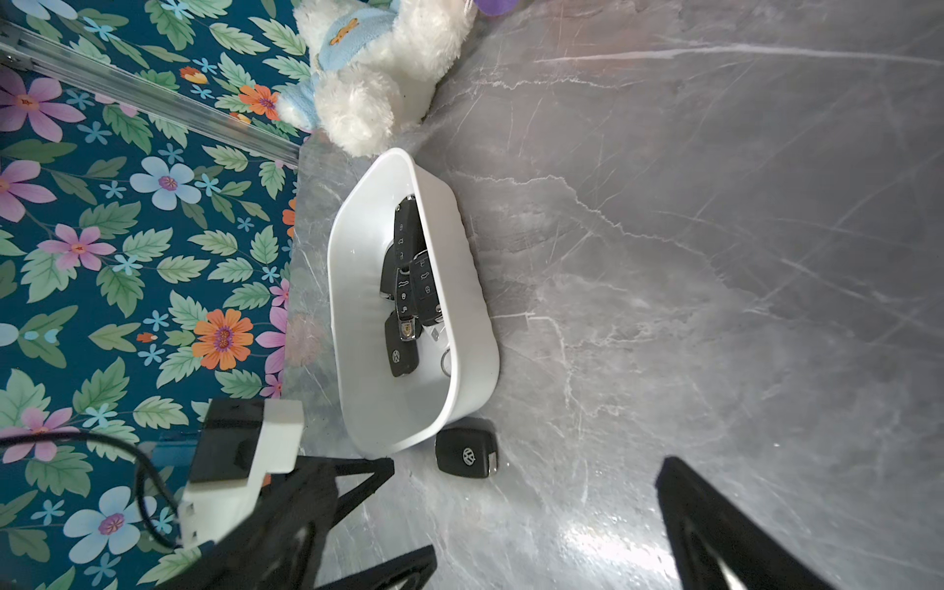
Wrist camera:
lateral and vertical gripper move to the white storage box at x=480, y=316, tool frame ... Left: 0.4 centimetres and down: 5.1 centimetres.
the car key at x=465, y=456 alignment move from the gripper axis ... Left: 1.5 centimetres and down: 14.4 centimetres.
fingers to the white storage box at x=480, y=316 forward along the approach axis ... 16.9 centimetres.
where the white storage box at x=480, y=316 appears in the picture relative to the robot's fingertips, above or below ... Above.
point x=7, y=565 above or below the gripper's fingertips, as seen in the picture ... Below.
